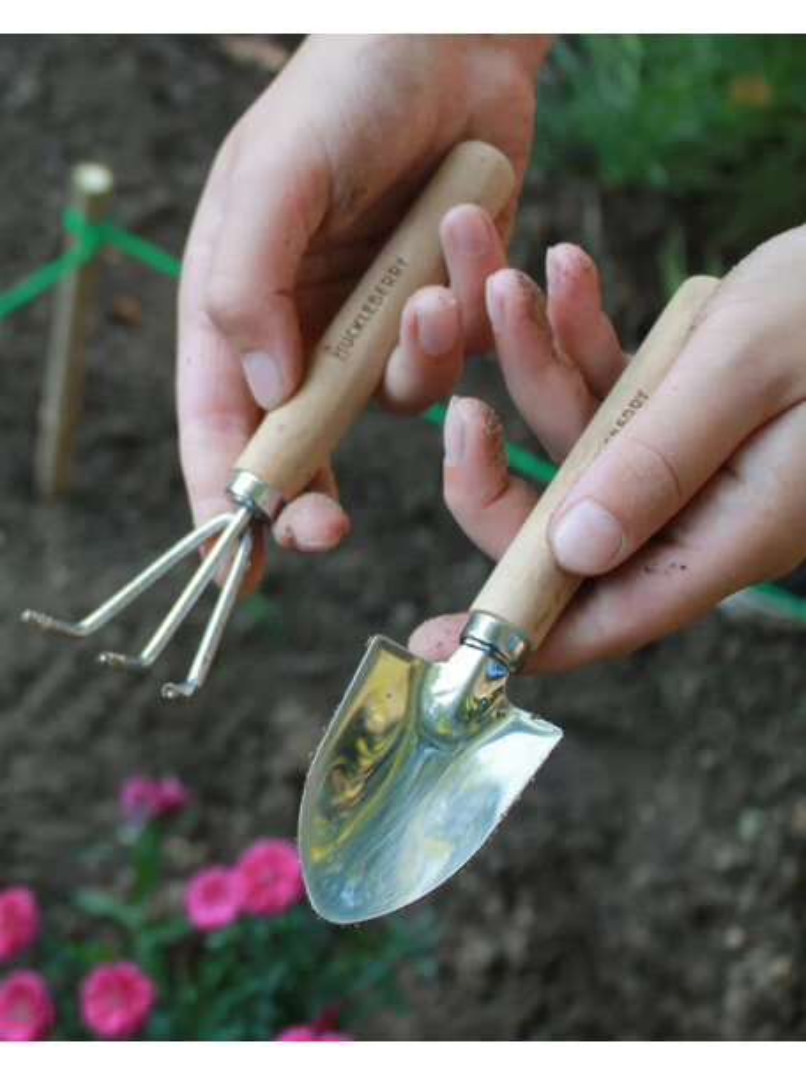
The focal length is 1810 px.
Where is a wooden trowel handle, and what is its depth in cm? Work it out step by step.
Position in the image: (529, 552)
Endpoints: (504, 619), (695, 276)
Size in the image = √((695 - 504)² + (619 - 276)²) = 393 px
True size ≈ 9.8 cm
Distance from the camera = focal length × true size / size in the image = 1810 × 9.8 / 393 = 45.1 cm
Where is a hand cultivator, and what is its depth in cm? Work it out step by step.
Position in the image: (304, 418)
Endpoints: (124, 667), (495, 152)
Size in the image = √((495 - 124)² + (667 - 152)²) = 635 px
True size ≈ 17.3 cm
Distance from the camera = focal length × true size / size in the image = 1810 × 17.3 / 635 = 49.3 cm
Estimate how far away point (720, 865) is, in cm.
66.3
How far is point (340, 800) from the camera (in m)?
0.448
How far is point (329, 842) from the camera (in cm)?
44.3
